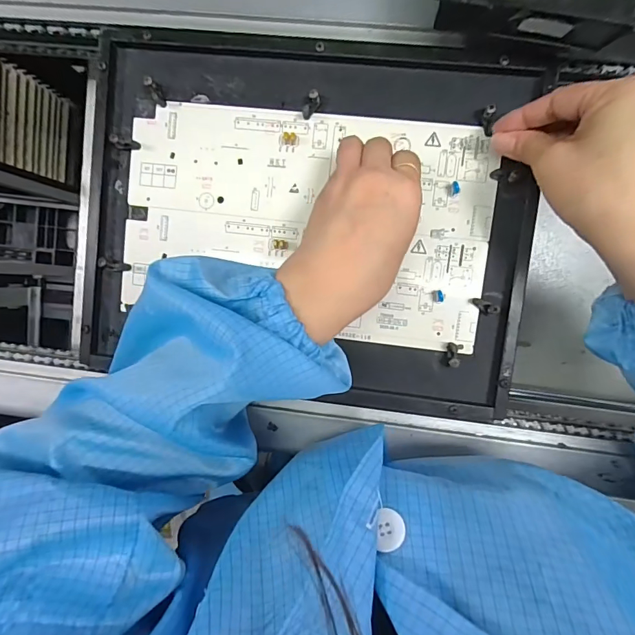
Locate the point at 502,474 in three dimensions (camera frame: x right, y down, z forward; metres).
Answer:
(0.112, 0.095, 0.250)

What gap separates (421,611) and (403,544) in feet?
0.106

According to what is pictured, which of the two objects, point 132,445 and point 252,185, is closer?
point 132,445

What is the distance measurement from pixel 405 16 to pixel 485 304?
0.222 metres

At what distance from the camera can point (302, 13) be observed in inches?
12.16

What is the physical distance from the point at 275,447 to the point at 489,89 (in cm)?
32.6

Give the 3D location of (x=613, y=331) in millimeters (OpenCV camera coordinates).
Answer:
(184, 9, 256)

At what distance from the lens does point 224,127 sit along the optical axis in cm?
32.9

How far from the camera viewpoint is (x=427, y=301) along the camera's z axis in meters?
0.329

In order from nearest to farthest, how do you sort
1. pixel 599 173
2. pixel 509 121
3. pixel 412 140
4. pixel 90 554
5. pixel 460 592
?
pixel 460 592 < pixel 90 554 < pixel 599 173 < pixel 509 121 < pixel 412 140

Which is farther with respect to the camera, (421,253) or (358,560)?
(421,253)

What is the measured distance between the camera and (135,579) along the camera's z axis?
0.680ft

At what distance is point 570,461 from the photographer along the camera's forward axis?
0.322m

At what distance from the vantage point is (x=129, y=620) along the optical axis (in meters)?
0.190

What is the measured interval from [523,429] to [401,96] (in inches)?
10.88

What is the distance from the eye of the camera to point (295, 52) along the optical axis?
0.313 metres

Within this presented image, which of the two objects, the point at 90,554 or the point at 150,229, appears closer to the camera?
the point at 90,554

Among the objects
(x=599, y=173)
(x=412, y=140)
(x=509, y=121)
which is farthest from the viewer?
(x=412, y=140)

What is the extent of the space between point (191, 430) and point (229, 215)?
0.612 ft

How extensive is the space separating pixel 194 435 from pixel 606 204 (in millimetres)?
257

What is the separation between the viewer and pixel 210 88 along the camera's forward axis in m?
0.327

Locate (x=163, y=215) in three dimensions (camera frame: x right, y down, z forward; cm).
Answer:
(-12.8, -8.4, 34.1)

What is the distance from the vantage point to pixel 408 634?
167mm
